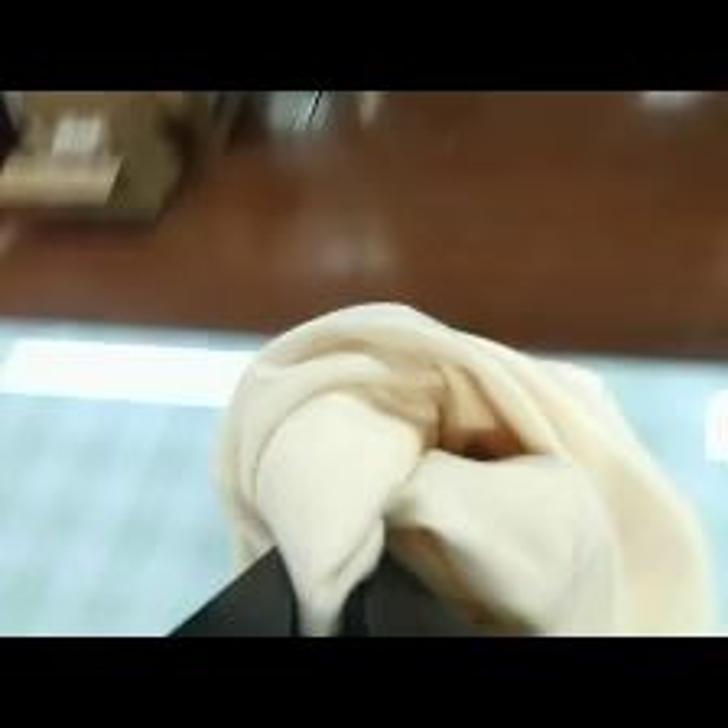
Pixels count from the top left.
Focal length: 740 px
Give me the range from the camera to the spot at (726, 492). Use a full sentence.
The camera sees the spot at (726, 492) at a depth of 52.1 cm.
